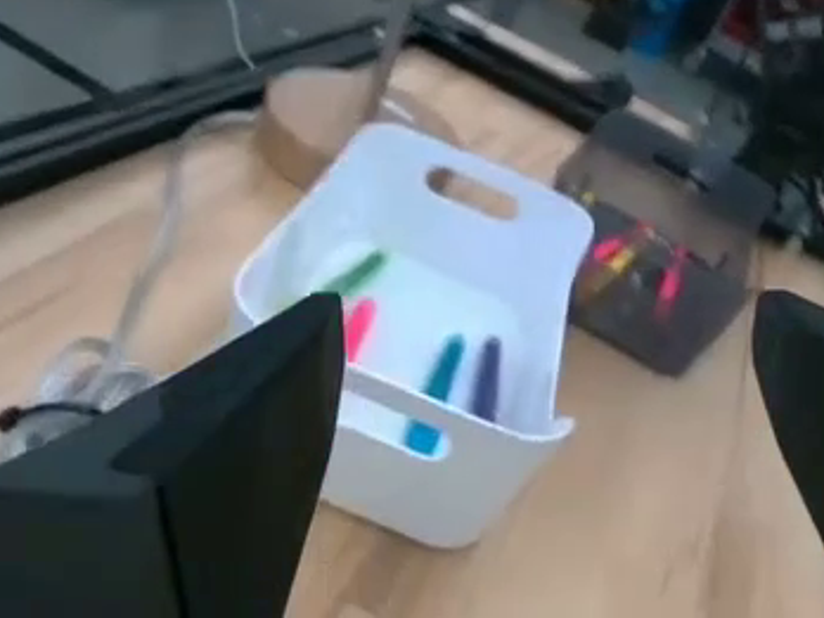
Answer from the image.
| end effector tip to the pink marker located at x=363, y=313 distance | 312 mm. |
